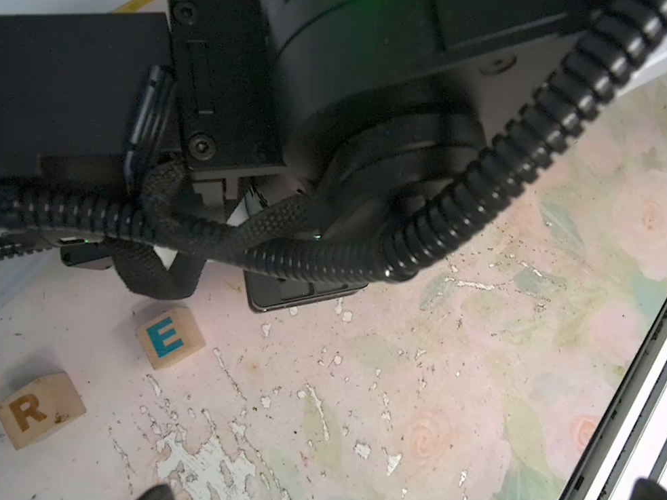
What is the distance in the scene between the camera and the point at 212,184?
0.134 metres

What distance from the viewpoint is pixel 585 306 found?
354 mm

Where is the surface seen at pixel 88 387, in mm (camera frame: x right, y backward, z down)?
(-160, -341, 85)

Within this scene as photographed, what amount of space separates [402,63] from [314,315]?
0.914 feet

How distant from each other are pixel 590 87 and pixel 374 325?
0.962 ft

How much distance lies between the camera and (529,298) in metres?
0.354

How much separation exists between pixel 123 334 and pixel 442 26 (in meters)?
0.324

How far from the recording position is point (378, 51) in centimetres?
8.3

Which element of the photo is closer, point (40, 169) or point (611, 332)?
point (40, 169)

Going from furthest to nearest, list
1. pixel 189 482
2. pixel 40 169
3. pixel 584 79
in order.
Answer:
pixel 189 482
pixel 40 169
pixel 584 79

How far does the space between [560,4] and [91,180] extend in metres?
0.119

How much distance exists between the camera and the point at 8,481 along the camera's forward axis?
334 mm

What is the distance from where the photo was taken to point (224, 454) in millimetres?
337

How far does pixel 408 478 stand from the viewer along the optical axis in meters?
0.336

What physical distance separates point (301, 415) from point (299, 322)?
0.200 ft

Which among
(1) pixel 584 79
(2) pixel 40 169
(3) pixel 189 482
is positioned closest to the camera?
(1) pixel 584 79

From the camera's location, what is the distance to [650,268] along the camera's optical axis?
0.359 m

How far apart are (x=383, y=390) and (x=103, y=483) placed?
0.192m

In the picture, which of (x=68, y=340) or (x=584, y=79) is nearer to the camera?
(x=584, y=79)

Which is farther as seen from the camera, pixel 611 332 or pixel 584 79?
pixel 611 332

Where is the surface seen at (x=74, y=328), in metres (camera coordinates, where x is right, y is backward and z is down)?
(-0.172, -0.345, 0.049)

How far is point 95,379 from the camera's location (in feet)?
1.120

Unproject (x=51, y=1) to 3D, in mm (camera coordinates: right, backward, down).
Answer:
(-165, -297, -141)
